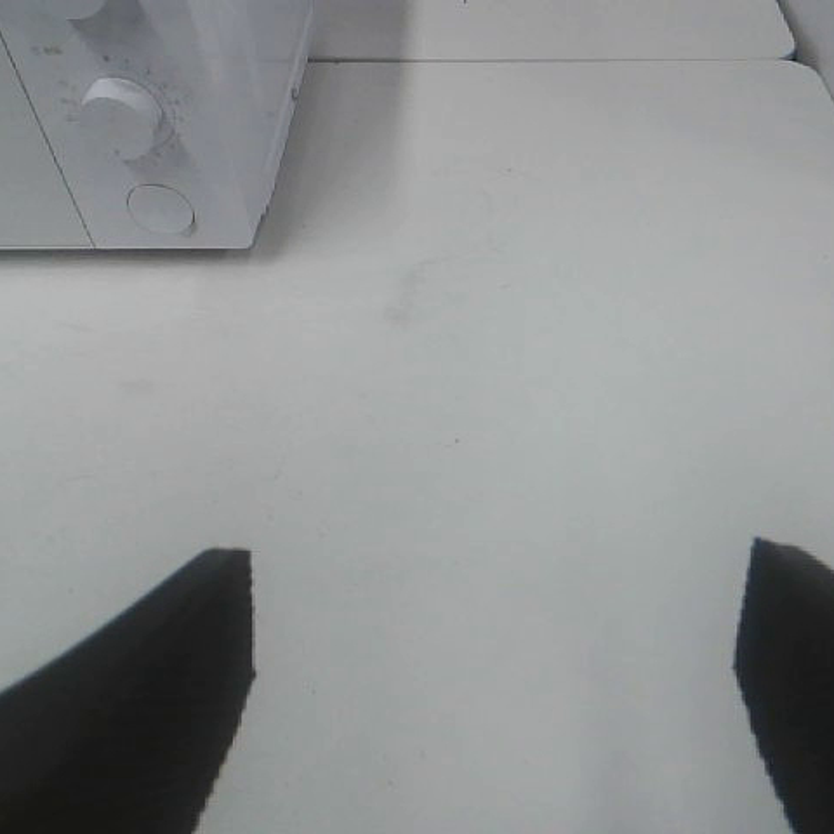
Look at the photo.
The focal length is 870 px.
Taken left-right from the claw, the microwave at 134,105 is located 17.0 centimetres left.
For the jaws to point directly at the microwave at 134,105, the camera frame direction is up.
